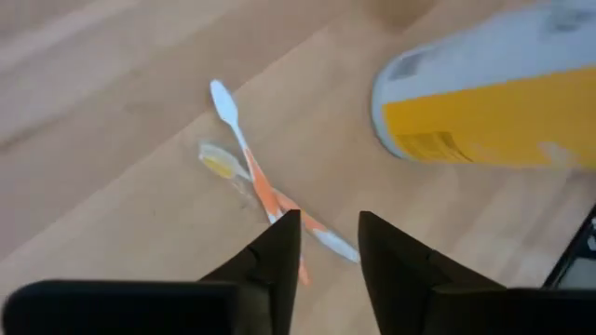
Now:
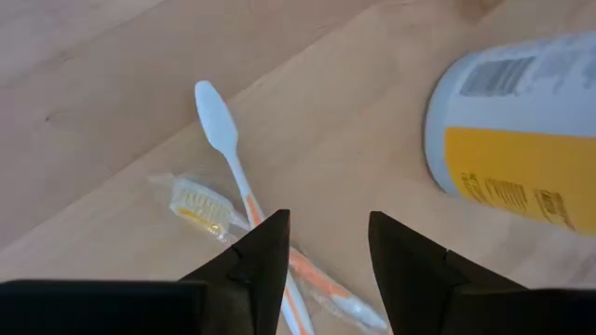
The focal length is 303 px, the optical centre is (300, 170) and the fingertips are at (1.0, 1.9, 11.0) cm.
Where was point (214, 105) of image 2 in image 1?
[223, 94]
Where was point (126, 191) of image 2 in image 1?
[172, 150]
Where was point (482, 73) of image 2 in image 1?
[403, 64]
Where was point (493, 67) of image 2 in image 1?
[410, 58]
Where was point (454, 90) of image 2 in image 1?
[385, 78]
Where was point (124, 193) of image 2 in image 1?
[171, 152]
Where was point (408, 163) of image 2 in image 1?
[360, 134]
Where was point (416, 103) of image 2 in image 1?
[360, 93]
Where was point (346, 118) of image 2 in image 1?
[311, 103]
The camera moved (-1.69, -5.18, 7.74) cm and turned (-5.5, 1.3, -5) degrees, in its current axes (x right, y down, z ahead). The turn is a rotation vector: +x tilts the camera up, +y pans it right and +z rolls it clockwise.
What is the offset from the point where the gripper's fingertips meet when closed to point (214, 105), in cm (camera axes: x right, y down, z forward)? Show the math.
In image 1: (223, 94)
Lens distortion: small
Without the rotation = (223, 94) rotated by (5.5, -1.3, 5) degrees = (222, 55)
Shift in y = 55 - 105 = -50 px
Pixels from centre = 55 - 170 = -115 px
Depth = (focal length · move down - pixels from centre · move ahead) / shift = (303 · (-5.18) - (-115) · 7.74) / (-50) = (-1569.54 - (-890.1)) / (-50) = -679.44 / (-50) = 13.6 cm
Right of the camera = (x - centre x) · depth / focal length = (214 - 300) · 13.6 / 303 = -3.9 cm
Down from the camera = (y - centre y) · depth / focal length = (105 - 170) · 13.6 / 303 = -2.9 cm
Offset = (right, down, depth) - fingertips = (-3.9, -2.9, 13.6) - (1.0, 1.9, 11.0) = (-4.9, -4.8, 2.6) cm
Is that point where the fingertips would close? no
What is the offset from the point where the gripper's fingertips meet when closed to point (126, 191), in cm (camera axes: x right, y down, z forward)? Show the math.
In image 1: (172, 150)
Lens distortion: small
Without the rotation = (172, 150) rotated by (5.5, -1.3, 5) degrees = (166, 108)
Shift in y = 108 - 191 = -83 px
Pixels from centre = 108 - 170 = -62 px
Depth = (focal length · move down - pixels from centre · move ahead) / shift = (303 · (-5.18) - (-62) · 7.74) / (-83) = (-1569.54 - (-479.88)) / (-83) = -1089.66 / (-83) = 13.1 cm
Right of the camera = (x - centre x) · depth / focal length = (126 - 300) · 13.1 / 303 = -7.5 cm
Down from the camera = (y - centre y) · depth / focal length = (191 - 170) · 13.1 / 303 = 0.9 cm
Offset = (right, down, depth) - fingertips = (-7.5, 0.9, 13.1) - (1.0, 1.9, 11.0) = (-8.5, -1.0, 2.1) cm
Is that point where the fingertips would close? no
